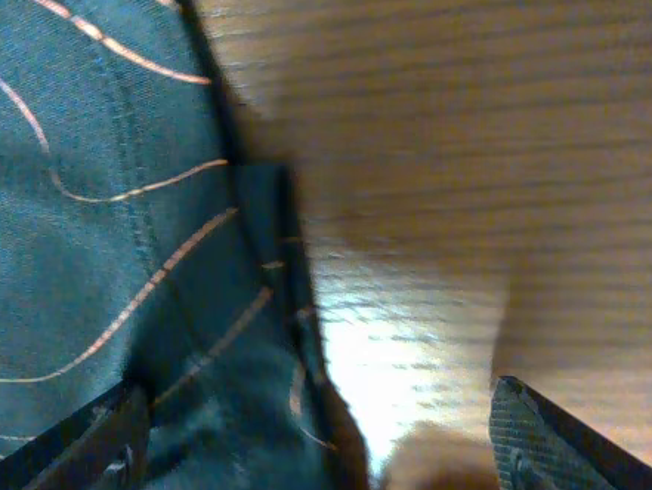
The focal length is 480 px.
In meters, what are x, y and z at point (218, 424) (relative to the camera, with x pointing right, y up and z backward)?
(-0.023, -0.038, -0.101)

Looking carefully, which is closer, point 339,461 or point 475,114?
point 475,114

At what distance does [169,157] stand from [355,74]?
0.038 metres

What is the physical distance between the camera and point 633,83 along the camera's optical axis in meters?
0.080

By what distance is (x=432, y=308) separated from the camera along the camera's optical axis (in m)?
0.098

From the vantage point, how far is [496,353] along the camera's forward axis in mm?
100

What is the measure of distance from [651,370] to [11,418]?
141mm

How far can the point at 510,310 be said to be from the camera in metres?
0.096

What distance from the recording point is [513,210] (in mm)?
90

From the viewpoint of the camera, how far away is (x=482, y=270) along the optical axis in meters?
0.094

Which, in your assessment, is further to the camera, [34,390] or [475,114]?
[34,390]

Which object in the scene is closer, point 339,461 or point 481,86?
point 481,86

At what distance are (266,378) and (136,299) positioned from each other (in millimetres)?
31

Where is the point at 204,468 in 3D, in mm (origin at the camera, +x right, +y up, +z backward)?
(-26, -48, -102)

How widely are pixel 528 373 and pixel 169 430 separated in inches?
2.99

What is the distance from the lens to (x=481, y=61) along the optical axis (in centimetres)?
8.2

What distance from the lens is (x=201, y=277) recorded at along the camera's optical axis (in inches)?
3.67

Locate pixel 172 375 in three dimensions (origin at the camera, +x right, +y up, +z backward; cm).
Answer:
(-3.2, -2.7, -9.8)

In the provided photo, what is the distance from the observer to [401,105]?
8.6 cm
